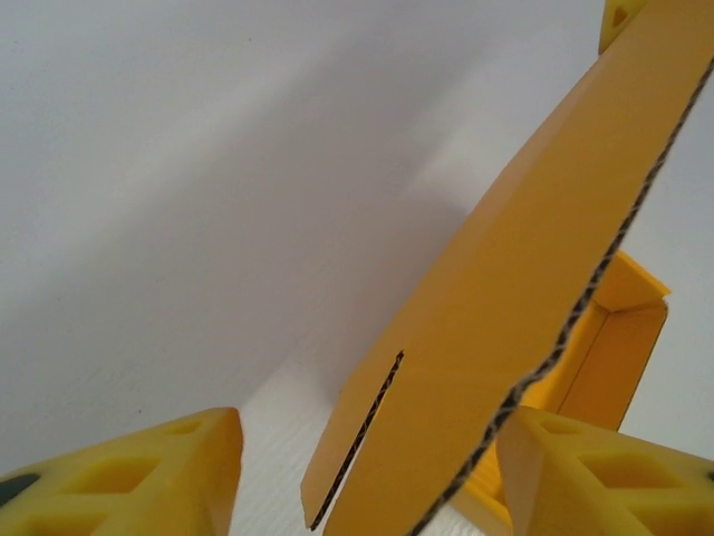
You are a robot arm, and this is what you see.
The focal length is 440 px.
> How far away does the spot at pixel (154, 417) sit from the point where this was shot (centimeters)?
20.0 centimeters
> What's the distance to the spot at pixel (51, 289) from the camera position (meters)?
0.209 meters
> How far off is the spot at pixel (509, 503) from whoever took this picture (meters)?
0.087 meters
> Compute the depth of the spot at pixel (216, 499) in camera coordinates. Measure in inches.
3.2 inches
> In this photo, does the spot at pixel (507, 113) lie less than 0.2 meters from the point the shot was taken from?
No
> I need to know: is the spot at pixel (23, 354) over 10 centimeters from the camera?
Yes
